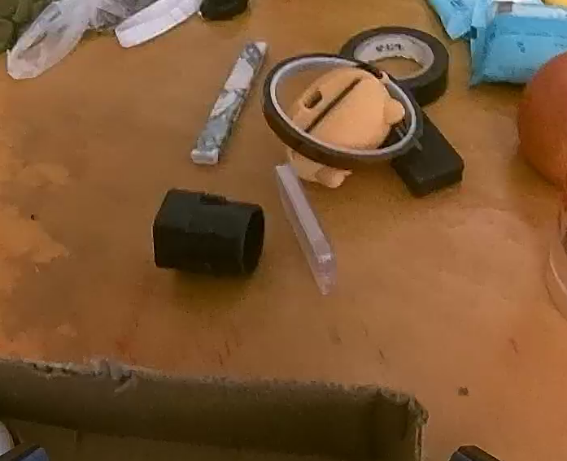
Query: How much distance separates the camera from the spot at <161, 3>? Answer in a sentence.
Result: It's roughly 48.9 centimetres from the lens.
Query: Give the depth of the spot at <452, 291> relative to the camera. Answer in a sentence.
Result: It's 29.4 centimetres away.
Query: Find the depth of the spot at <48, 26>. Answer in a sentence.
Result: That's 48.7 centimetres.
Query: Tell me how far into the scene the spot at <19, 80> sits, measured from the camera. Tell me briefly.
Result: Estimated at 48.1 centimetres.
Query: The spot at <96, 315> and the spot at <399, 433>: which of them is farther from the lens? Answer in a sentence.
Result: The more distant is the spot at <96, 315>.
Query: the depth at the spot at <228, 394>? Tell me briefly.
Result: Around 20.7 centimetres.
